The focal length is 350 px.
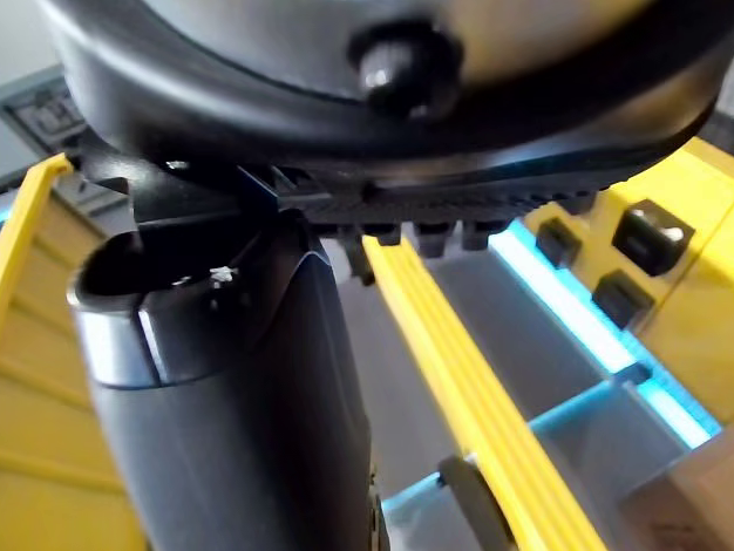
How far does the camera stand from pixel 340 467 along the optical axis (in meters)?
0.082

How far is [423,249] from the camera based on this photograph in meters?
0.098

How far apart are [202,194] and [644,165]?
0.082m

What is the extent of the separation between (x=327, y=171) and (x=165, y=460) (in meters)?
0.060

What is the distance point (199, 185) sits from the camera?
0.067 m

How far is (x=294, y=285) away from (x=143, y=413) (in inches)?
1.39

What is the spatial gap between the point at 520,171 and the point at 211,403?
0.069 m

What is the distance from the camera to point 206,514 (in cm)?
6.7

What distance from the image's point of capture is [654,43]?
0.048 meters

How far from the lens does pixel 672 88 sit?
2.04 inches

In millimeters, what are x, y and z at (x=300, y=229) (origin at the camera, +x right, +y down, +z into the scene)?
(-14, -10, 78)

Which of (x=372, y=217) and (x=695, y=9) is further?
(x=372, y=217)

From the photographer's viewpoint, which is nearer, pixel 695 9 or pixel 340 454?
pixel 695 9

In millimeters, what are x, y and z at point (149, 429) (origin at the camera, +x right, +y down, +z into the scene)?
(-39, 28, 65)

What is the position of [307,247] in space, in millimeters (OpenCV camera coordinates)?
(-13, -6, 81)

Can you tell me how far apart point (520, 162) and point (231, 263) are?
2.06 inches

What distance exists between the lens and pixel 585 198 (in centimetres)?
7.6

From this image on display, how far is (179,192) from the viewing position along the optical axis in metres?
0.068

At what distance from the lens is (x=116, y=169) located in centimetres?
6.7
